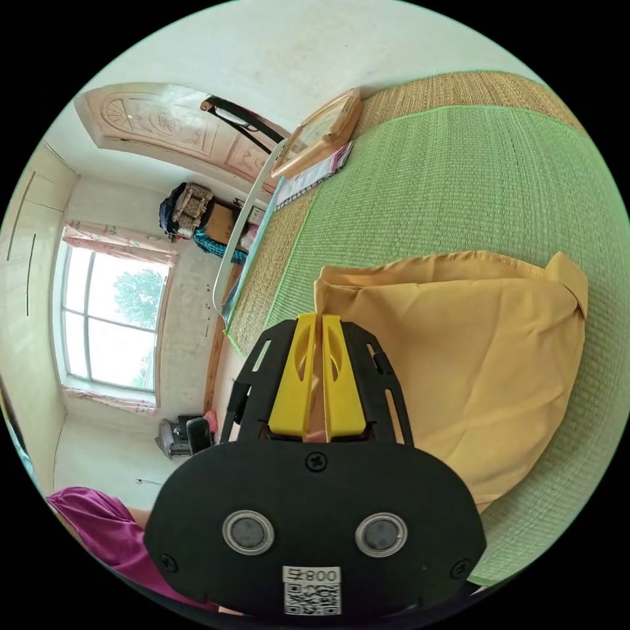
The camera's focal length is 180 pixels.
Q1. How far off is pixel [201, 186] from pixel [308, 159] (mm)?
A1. 1650 mm

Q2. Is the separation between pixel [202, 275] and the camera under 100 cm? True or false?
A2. False

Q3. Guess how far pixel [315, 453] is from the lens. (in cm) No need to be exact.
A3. 5 cm

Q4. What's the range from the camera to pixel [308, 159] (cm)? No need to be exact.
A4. 41 cm

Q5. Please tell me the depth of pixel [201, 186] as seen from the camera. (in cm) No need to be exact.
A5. 128 cm

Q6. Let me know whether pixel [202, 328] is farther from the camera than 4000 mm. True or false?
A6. False

